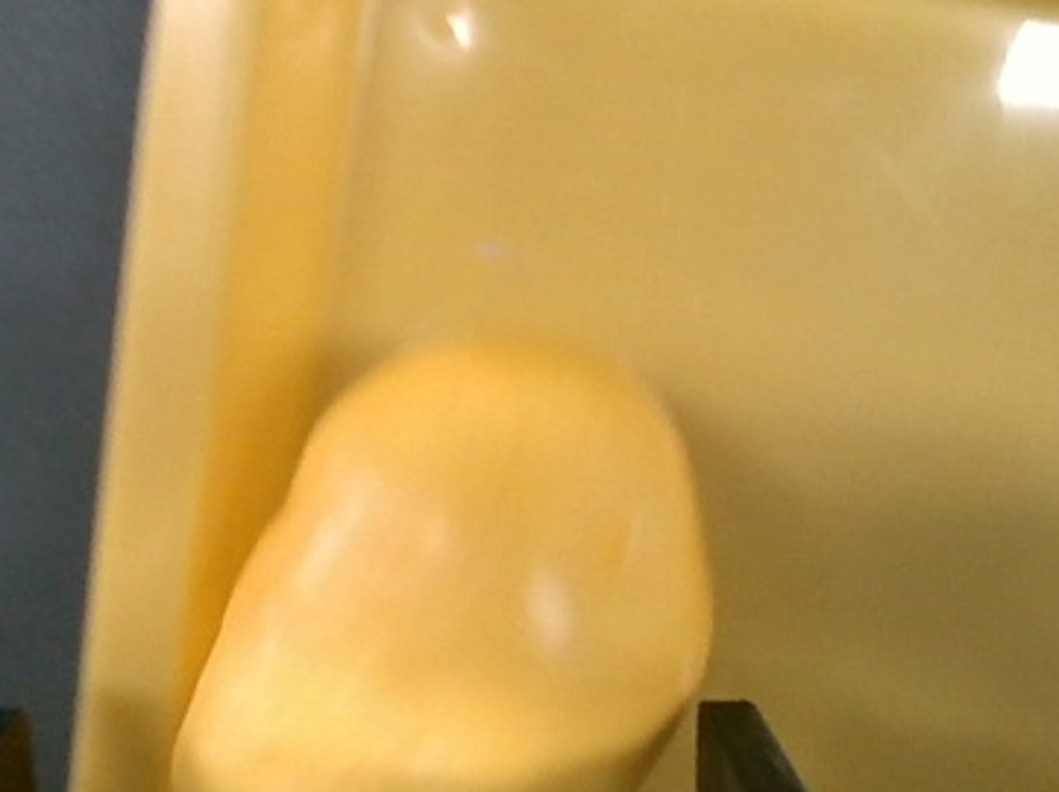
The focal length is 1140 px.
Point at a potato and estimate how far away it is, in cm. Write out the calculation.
Location: (459, 661)
Edges: (245, 569), (648, 774)
Apparent size = sqrt((648 - 245)**2 + (774 - 569)**2) = 452 px
Physical size ~ 6.0 cm
Depth = focal length * physical size / apparent size = 1140 * 6.0 / 452 = 15.1 cm
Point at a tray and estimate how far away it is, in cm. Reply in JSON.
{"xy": [902, 309], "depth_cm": 18.3}
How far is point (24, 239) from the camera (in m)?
0.191
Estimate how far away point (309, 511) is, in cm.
15.0
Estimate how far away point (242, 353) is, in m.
0.167
